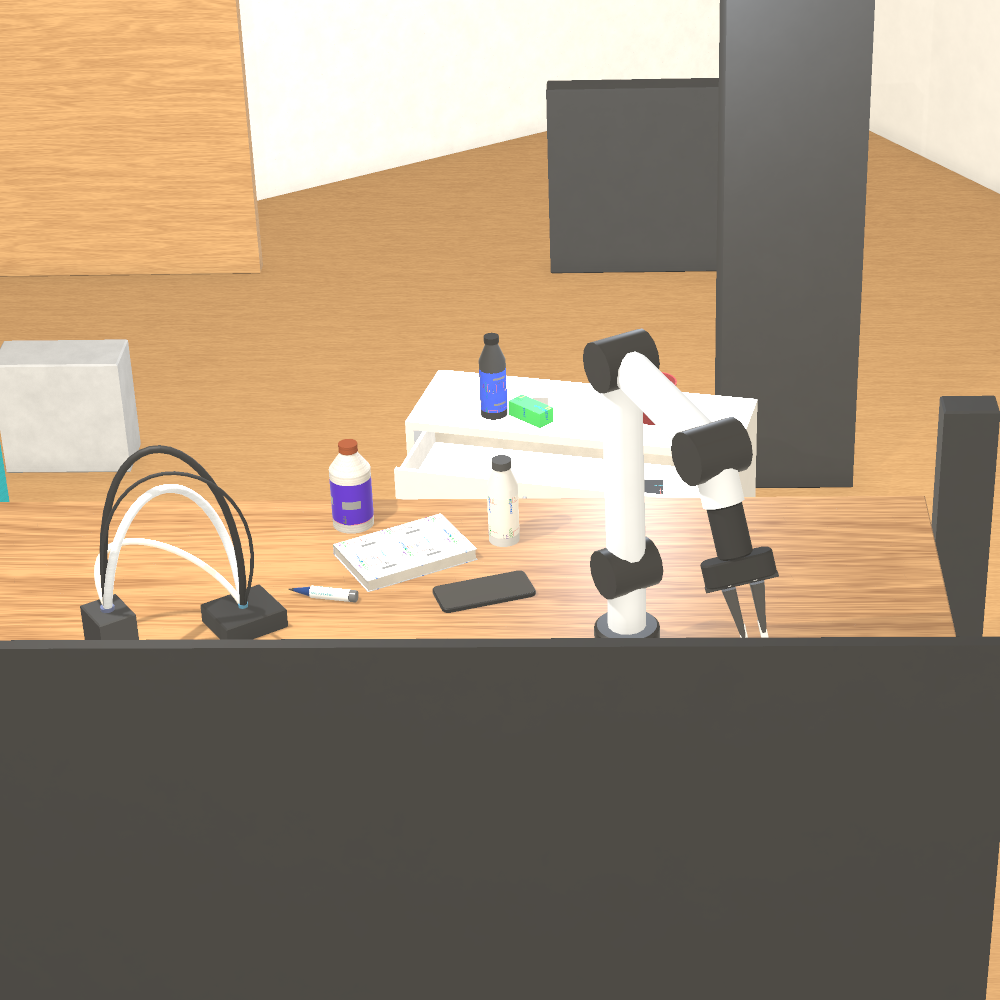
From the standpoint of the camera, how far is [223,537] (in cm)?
347.1

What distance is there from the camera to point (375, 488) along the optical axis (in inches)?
212.36

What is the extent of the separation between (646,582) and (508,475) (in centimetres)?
37.4

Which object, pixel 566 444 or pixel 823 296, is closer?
pixel 566 444

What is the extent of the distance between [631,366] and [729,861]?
0.668 meters

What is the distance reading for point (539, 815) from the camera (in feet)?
10.204

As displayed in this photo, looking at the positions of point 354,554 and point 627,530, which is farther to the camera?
point 354,554

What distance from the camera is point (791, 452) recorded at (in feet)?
17.332

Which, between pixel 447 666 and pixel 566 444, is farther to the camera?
pixel 566 444

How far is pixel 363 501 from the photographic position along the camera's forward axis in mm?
3715

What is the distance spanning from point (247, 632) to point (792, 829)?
867 mm

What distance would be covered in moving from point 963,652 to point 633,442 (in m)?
0.560

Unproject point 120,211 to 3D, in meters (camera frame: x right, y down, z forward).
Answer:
(-1.018, -0.774, 6.369)

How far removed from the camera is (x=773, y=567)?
306.5 cm

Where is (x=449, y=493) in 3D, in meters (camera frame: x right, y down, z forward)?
(-0.097, -0.013, 4.579)

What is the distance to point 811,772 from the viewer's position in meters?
3.056

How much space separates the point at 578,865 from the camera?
3148mm
